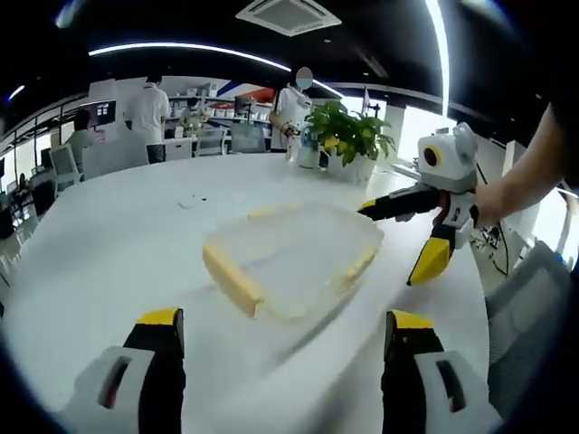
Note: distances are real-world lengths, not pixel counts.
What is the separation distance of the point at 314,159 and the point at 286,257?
714mm

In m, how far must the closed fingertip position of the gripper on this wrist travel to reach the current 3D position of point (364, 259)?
0.071

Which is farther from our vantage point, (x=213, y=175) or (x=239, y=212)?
(x=213, y=175)

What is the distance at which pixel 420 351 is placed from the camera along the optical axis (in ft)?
0.173

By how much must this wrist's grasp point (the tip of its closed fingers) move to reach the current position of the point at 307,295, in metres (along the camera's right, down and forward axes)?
(0.025, 0.028, 0.077)

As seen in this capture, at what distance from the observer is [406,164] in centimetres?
392.2

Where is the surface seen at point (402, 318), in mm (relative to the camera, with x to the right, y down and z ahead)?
(63, 52, 81)

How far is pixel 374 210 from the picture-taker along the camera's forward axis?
0.831ft

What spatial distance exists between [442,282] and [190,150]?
309.5 centimetres

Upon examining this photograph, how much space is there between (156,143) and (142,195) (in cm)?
205.4

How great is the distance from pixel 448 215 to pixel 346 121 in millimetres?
624

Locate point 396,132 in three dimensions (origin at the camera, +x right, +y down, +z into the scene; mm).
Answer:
(3113, -2590, 4317)

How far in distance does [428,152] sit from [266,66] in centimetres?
581.2

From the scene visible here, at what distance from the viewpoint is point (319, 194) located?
528mm

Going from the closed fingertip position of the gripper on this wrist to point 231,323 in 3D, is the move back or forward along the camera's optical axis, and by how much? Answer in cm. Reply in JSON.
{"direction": "forward", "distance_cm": 3.1}

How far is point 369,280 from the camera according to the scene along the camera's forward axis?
0.232 m

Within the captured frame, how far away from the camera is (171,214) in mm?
321

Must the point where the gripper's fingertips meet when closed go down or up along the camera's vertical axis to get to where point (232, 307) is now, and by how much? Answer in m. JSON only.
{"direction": "down", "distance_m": 0.032}

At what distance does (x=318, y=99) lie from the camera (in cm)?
534.4

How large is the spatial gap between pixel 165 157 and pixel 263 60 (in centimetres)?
334.1

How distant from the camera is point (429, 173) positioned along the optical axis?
7.38 inches

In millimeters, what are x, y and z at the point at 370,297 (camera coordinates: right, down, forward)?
(102, 88, 205)

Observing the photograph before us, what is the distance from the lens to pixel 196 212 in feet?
1.113

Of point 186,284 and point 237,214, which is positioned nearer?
point 186,284

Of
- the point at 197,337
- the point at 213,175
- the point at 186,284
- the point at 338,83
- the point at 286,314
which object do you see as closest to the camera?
the point at 286,314

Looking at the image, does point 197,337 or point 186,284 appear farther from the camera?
point 186,284

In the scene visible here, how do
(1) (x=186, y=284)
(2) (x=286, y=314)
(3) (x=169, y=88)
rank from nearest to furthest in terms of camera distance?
(2) (x=286, y=314) → (1) (x=186, y=284) → (3) (x=169, y=88)
